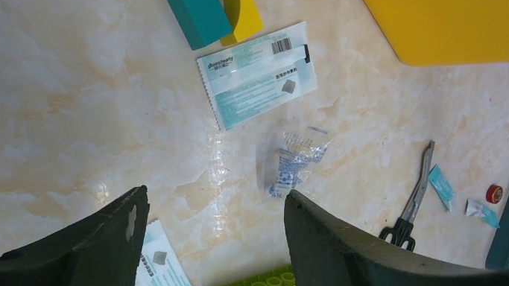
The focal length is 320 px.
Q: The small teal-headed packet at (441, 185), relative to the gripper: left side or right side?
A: right
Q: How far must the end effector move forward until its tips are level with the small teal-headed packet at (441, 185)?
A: 0.144m
